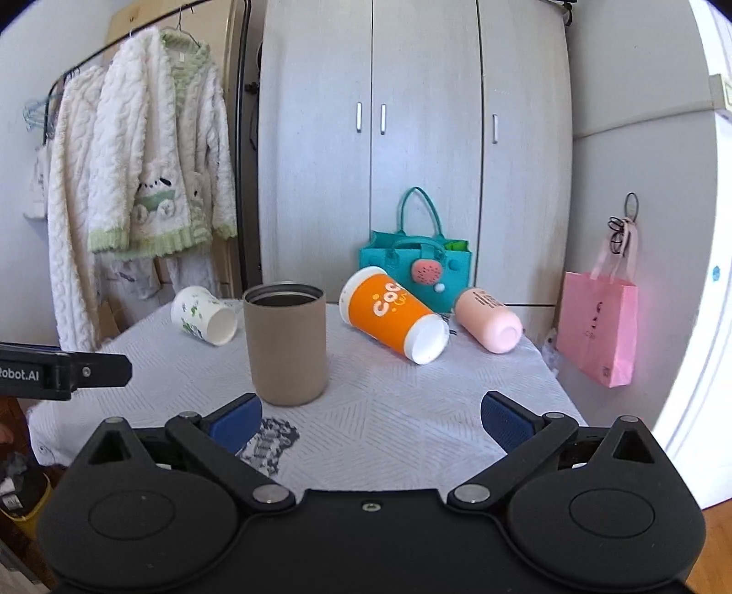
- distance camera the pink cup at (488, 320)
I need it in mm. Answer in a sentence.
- From the lens, the pink cup at (488, 320) is about 417 millimetres away.
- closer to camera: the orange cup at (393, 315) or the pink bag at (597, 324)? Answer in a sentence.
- Of the orange cup at (393, 315) and the pink bag at (597, 324), nearest the camera position is the orange cup.
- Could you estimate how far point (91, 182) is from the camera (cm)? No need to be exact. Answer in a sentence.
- Seen from the camera, point (91, 182) lies at a depth of 55 centimetres.
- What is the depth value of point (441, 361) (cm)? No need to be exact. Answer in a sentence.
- Measured from the camera, point (441, 361) is 41 centimetres away.
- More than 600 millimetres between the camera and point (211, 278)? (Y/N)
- Y
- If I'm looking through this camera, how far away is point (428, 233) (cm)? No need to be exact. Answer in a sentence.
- The range from the camera to point (428, 233) is 104 centimetres.
